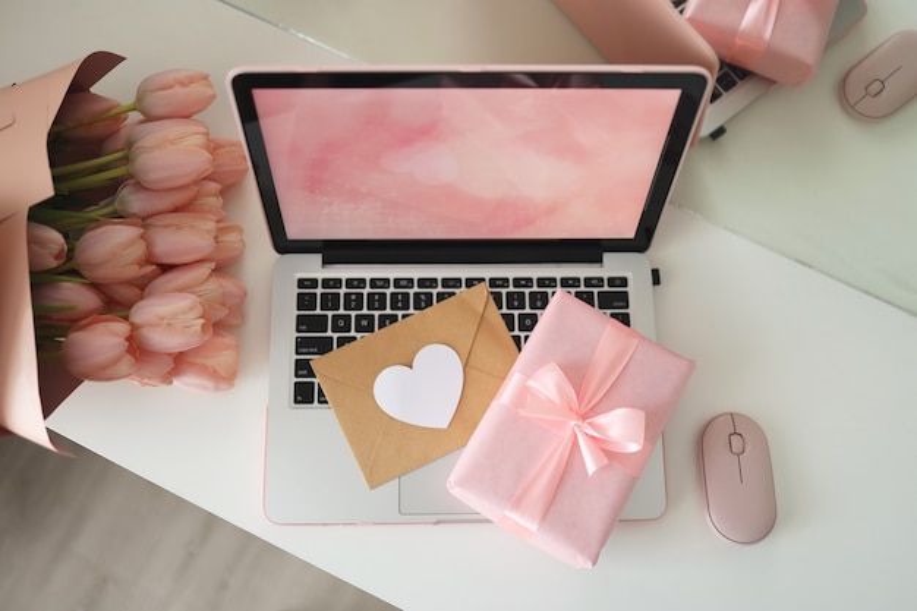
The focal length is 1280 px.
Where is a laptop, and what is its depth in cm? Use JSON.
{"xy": [444, 232], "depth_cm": 99.8}
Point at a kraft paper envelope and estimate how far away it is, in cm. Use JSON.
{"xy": [402, 349], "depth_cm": 99.5}
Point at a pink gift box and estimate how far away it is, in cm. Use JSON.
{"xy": [572, 430], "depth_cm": 92.1}
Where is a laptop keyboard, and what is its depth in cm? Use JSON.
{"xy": [410, 295], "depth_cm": 100.8}
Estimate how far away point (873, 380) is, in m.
1.018
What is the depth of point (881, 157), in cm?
105.0
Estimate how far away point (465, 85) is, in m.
0.843
